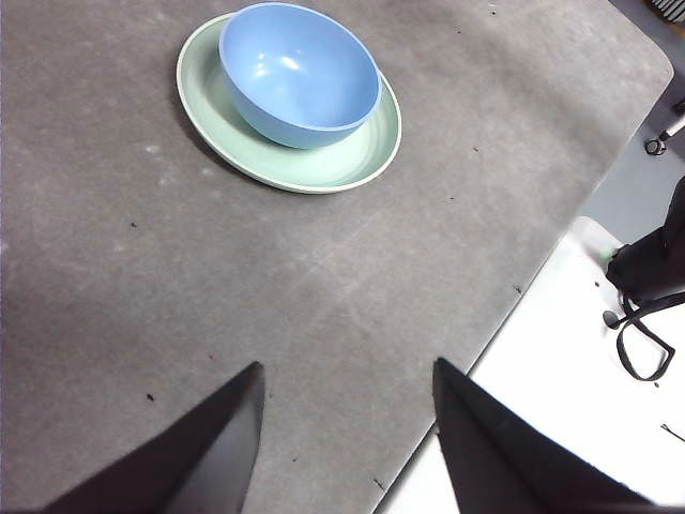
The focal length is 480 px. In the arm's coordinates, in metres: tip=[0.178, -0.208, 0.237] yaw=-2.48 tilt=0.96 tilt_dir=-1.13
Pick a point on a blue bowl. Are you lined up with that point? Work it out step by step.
Blue bowl: at (303, 79)
Where the gripper would land if lowered vertically: (245, 488)
Gap right in the picture ≈ 0.010 m
Gap up in the picture ≈ 0.345 m
Picture right, in the arm's axes = (cos(yaw), sin(yaw)) = (cos(-2.48), sin(-2.48)) = (-0.789, -0.614)
Picture up, in the arm's axes = (-sin(yaw), cos(yaw)) = (0.614, -0.789)
Move = gap right × picture right + gap up × picture up = 0.010 × (-0.789, -0.614) + 0.345 × (0.614, -0.789) = (0.204, -0.278) m
Goal = tip + move = (0.178, -0.208) + (0.204, -0.278) = (0.382, -0.486) m
Length of the move = √(0.204² + (-0.278)²) = 0.345 m
Lined up (within 0.02 m)? 0.345 ≥ 0.02, so no
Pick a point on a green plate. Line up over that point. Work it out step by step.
Green plate: at (346, 165)
Where the gripper would land if lowered vertically: (245, 488)
Gap right in the picture ≈ 0.057 m
Gap up in the picture ≈ 0.264 m
Picture right, in the arm's axes = (cos(yaw), sin(yaw)) = (cos(-2.48), sin(-2.48)) = (-0.789, -0.614)
Picture up, in the arm's axes = (-sin(yaw), cos(yaw)) = (0.614, -0.789)
Move = gap right × picture right + gap up × picture up = 0.057 × (-0.789, -0.614) + 0.264 × (0.614, -0.789) = (0.117, -0.243) m
Goal = tip + move = (0.178, -0.208) + (0.117, -0.243) = (0.295, -0.451) m
Length of the move = √(0.117² + (-0.243)²) = 0.270 m
Lined up to begin with (within 0.02 m)? 0.270 ≥ 0.02, so no
